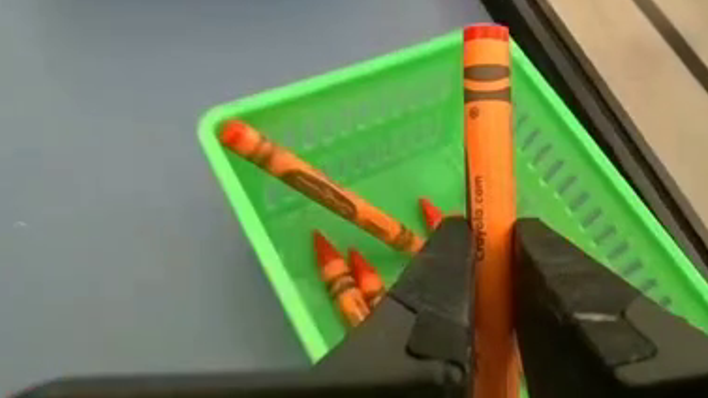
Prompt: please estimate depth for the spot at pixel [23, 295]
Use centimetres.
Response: 20.3 centimetres

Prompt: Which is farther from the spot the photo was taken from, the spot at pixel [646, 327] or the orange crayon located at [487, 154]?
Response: The orange crayon located at [487, 154]

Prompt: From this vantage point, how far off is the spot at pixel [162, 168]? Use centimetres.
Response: 23.1 centimetres

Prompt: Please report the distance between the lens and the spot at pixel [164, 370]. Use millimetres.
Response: 198 millimetres

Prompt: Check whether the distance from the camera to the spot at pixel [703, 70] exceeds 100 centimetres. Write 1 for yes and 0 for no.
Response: 1

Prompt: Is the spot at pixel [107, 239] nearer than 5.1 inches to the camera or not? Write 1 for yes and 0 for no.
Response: 0

